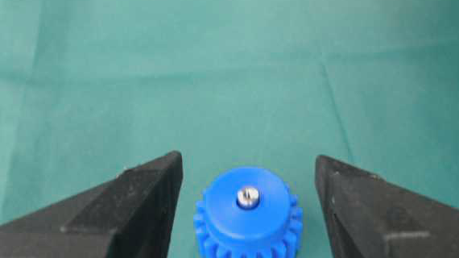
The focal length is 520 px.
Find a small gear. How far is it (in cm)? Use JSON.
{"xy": [247, 219], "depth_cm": 29.0}
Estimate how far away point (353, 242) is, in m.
0.128
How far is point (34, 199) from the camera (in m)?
0.352
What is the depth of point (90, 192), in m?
0.115
